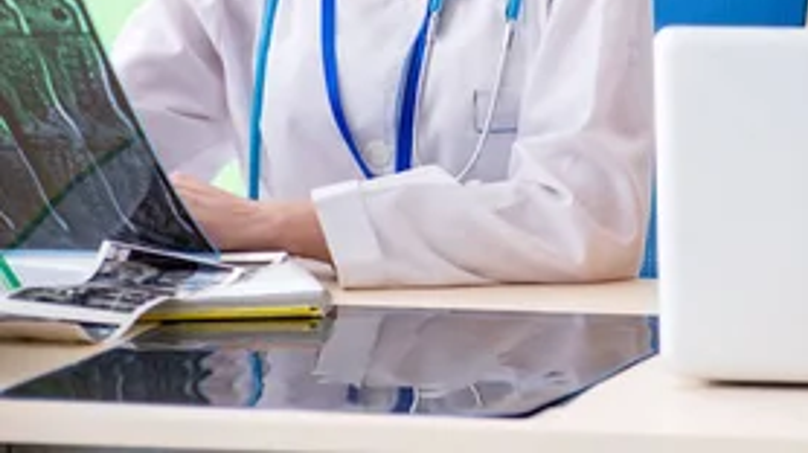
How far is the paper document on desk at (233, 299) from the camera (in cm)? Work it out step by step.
Edge pixels: (152, 310), (331, 305)
Real size ≈ 13.3 cm
Size in the image = √((331 - 152)² + (310 - 305)²) = 179 px
Focal length ≈ 3680 px
Depth = focal length · real size / size in the image = 3680 · 13.3 / 179 = 273.4 cm
